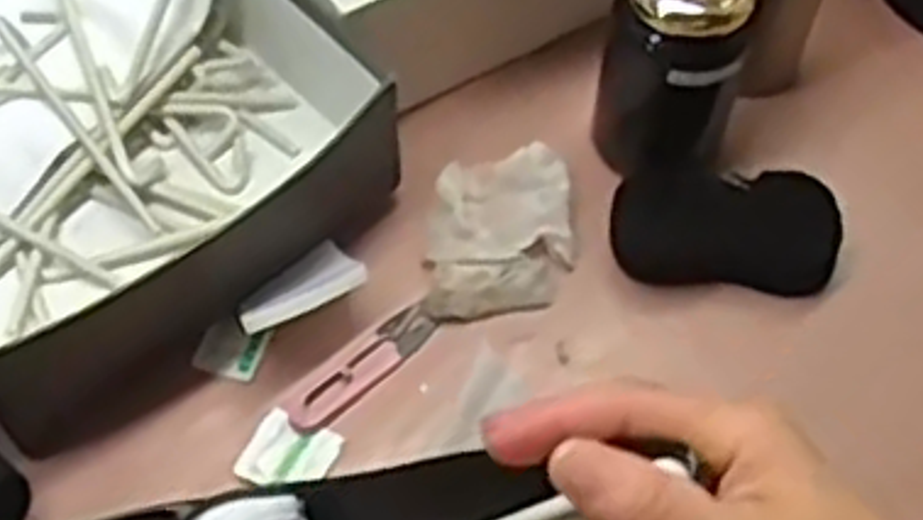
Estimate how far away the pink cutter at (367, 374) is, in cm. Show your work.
Edge pixels: (289, 423), (425, 312)
Physical size across the view ≈ 9.4 cm
Size in pixels = sqrt((425 - 289)^2 + (423 - 312)^2) = 176 px
Focal length ≈ 1380 px
Distance = focal length * physical size / size in pixels = 1380 * 9.4 / 176 = 73.7 cm
